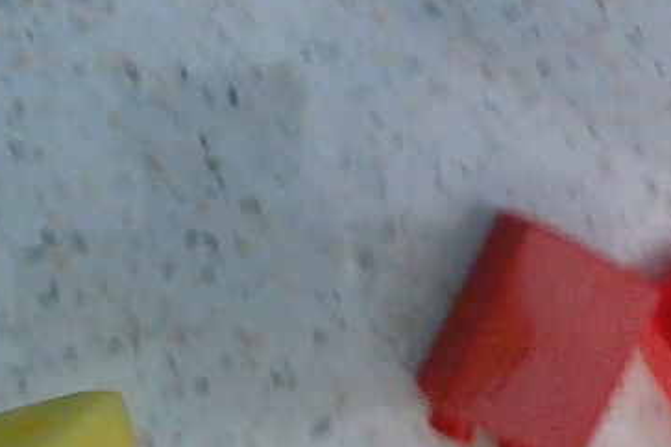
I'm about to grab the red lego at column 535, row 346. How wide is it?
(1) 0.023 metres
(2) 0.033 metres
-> 2
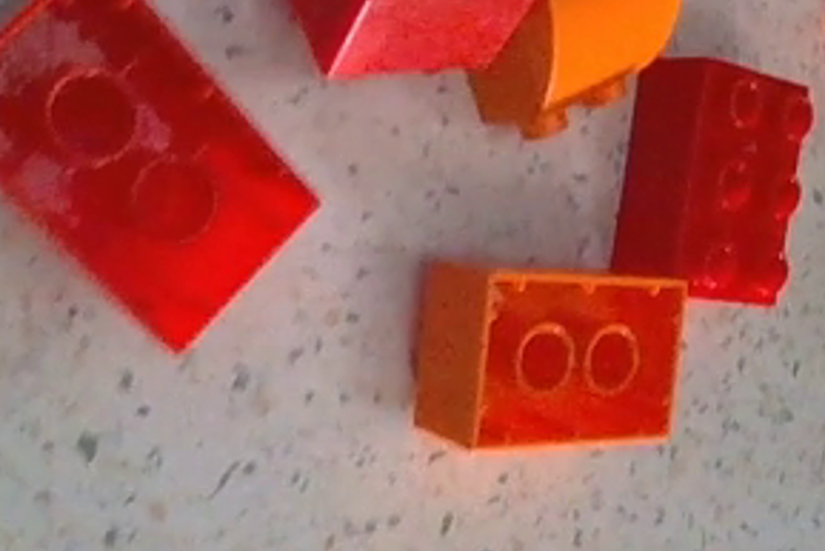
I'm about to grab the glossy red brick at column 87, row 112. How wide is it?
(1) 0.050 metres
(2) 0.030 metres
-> 2
